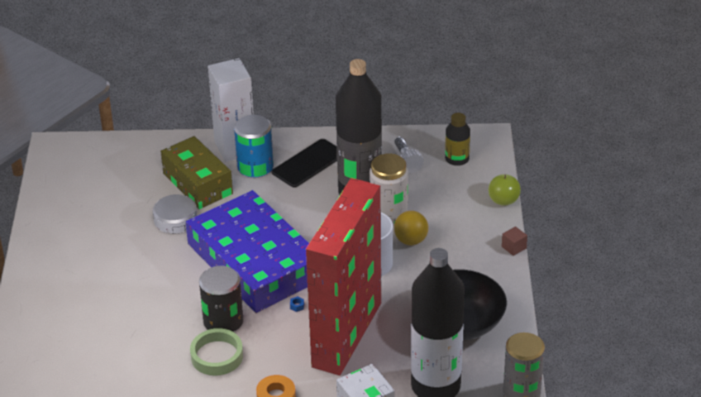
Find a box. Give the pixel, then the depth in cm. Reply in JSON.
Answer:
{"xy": [229, 102], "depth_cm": 340.0}

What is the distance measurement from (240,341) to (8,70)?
1.298 meters

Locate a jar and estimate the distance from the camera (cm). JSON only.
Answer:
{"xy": [391, 183], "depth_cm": 326.4}

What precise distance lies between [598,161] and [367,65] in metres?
0.744

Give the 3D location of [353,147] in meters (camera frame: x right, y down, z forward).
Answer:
(0.006, -0.098, 3.293)

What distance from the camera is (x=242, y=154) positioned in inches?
134.48

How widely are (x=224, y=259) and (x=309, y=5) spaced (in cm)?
200.1

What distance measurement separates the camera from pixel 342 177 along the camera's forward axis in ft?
11.026

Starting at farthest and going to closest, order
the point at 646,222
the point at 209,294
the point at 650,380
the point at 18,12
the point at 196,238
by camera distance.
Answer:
1. the point at 18,12
2. the point at 646,222
3. the point at 650,380
4. the point at 196,238
5. the point at 209,294

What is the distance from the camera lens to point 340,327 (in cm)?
296.6

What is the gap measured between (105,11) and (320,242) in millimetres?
2363

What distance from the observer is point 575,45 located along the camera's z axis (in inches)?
192.42

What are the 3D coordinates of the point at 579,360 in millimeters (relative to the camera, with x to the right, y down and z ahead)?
(529, 372, 3958)

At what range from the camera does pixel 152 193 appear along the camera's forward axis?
11.224 feet

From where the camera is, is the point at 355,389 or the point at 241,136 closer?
the point at 355,389

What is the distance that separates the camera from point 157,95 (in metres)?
4.744

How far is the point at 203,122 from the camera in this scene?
183.02 inches

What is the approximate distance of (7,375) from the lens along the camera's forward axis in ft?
10.013

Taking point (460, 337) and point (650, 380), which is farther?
point (650, 380)
